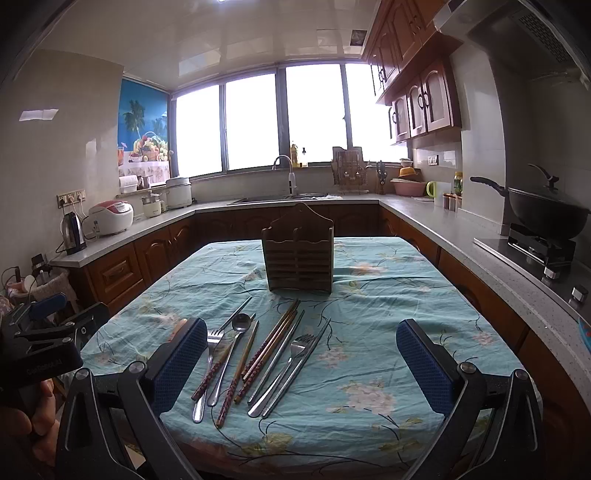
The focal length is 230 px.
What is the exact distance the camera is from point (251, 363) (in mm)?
277

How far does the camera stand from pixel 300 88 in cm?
174.9

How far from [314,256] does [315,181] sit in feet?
5.399

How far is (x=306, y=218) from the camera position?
472 millimetres

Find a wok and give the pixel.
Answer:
[547,214]

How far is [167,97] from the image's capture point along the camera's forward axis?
174.2 centimetres

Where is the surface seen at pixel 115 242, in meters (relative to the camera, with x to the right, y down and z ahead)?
(-0.911, -0.050, 0.845)

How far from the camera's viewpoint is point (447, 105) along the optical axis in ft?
2.373

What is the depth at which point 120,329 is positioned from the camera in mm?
335

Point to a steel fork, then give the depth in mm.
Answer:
(295,350), 301 mm

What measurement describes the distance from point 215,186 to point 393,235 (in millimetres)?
1698

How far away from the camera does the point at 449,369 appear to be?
0.063 meters

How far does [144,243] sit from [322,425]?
127.9 cm

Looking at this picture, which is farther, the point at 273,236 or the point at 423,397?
the point at 273,236

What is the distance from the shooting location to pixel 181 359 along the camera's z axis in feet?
0.258

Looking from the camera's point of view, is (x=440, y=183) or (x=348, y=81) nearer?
(x=440, y=183)

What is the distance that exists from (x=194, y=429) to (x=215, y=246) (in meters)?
0.695

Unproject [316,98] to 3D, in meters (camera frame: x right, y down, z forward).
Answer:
(0.149, -1.445, 1.770)

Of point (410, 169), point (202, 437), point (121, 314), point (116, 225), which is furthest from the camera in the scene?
point (410, 169)
